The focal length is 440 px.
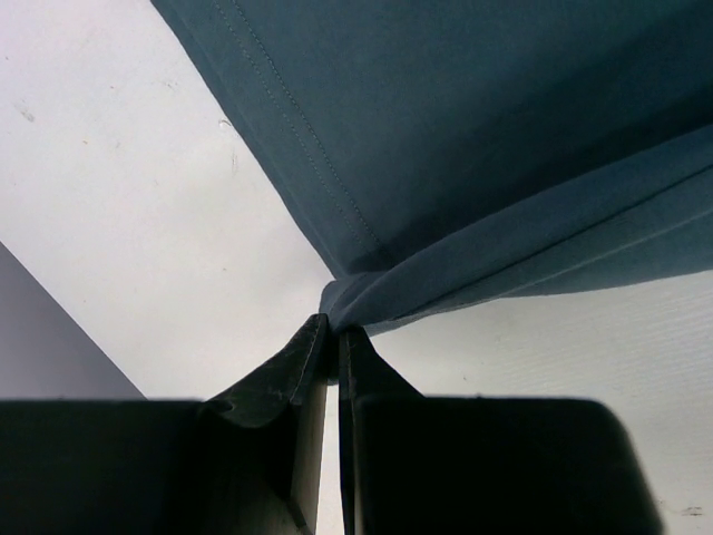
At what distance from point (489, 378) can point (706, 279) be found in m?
0.09

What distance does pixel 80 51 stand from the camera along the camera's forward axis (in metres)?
0.18

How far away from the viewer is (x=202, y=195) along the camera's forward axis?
19.7cm

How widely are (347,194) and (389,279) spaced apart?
0.157 feet

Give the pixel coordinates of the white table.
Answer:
(134, 200)

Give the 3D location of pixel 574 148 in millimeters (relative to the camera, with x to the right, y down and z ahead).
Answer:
(71, -40, 137)

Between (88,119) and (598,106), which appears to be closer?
(598,106)

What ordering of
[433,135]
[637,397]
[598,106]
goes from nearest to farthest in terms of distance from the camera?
[598,106] < [433,135] < [637,397]

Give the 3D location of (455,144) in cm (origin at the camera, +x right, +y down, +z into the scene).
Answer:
(3.5, -4.4, 14.9)

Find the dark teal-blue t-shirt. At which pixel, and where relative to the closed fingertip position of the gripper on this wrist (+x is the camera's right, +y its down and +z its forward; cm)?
[501, 133], offset (5.5, -6.3, -0.7)

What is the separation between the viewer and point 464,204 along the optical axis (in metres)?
0.16

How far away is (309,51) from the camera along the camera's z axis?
14.8 centimetres

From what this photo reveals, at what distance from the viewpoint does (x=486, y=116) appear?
0.461 ft

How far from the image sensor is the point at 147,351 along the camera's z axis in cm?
27.5

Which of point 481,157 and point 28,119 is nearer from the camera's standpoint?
point 481,157

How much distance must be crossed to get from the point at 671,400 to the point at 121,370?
31.3 centimetres

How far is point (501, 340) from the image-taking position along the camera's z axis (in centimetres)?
18.4

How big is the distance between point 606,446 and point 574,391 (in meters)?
0.17

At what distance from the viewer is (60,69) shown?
18.8 cm
